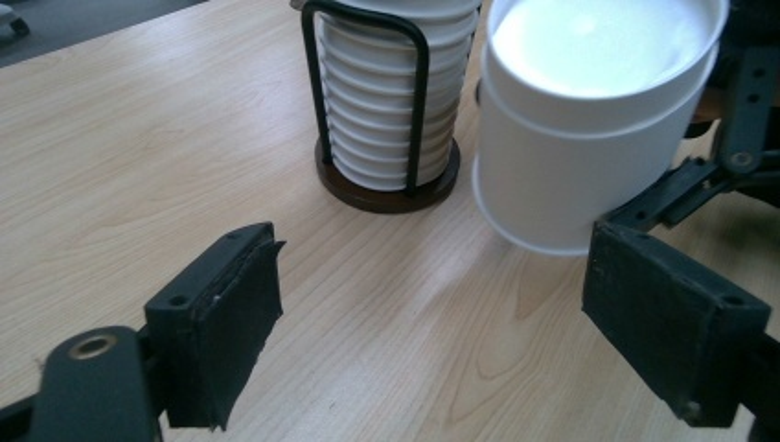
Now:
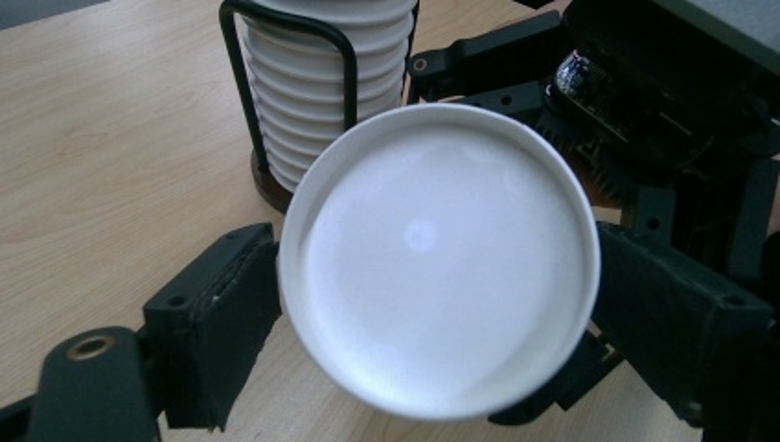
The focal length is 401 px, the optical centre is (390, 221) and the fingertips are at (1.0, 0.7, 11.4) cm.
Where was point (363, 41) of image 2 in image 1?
[433, 35]
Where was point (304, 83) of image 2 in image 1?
[375, 77]
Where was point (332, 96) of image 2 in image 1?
[402, 89]
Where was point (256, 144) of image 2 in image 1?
[323, 137]
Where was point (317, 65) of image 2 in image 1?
[389, 59]
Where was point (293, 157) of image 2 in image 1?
[359, 148]
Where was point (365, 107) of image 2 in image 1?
[432, 100]
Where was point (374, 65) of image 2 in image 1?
[442, 59]
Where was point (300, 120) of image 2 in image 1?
[370, 112]
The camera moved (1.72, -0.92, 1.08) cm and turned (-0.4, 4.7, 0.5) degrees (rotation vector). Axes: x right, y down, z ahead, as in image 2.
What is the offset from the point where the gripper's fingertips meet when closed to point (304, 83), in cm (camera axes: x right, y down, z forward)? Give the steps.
Same point in image 1: (375, 77)
Lens distortion: small
Corrected for the turn = (375, 77) rotated by (0.4, -4.7, -0.5) degrees = (341, 73)
Parallax in x = 341 - 304 = 37 px
Pixels from centre = 341 - 390 = -49 px
Depth = (focal length · move right - pixels from centre · move ahead) / parallax = (401 · 1.72 - (-49) · 1.08) / 37 = (689.72 - (-52.92)) / 37 = 742.64 / 37 = 20.1 cm
Right of the camera = (x - centre x) · depth / focal length = (304 - 390) · 20.1 / 401 = -4.3 cm
Down from the camera = (y - centre y) · depth / focal length = (83 - 221) · 20.1 / 401 = -6.9 cm
From the fingertips = (right, down, depth) - fingertips = (-4.3, -6.9, 20.1) - (1.0, 0.7, 11.4) = (-5.3, -7.6, 8.7) cm
Between the fingers? no
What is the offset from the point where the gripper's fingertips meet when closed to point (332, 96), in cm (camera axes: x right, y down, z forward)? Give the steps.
Same point in image 1: (402, 89)
Lens distortion: small
Corrected for the turn = (402, 89) rotated by (0.4, -4.7, -0.5) degrees = (368, 86)
Parallax in x = 368 - 332 = 36 px
Pixels from centre = 368 - 390 = -22 px
Depth = (focal length · move right - pixels from centre · move ahead) / parallax = (401 · 1.72 - (-22) · 1.08) / 36 = (689.72 - (-23.76)) / 36 = 713.48 / 36 = 19.8 cm
Right of the camera = (x - centre x) · depth / focal length = (332 - 390) · 19.8 / 401 = -2.9 cm
Down from the camera = (y - centre y) · depth / focal length = (96 - 221) · 19.8 / 401 = -6.2 cm
From the fingertips = (right, down, depth) - fingertips = (-2.9, -6.2, 19.8) - (1.0, 0.7, 11.4) = (-3.9, -6.9, 8.4) cm
Between the fingers? no
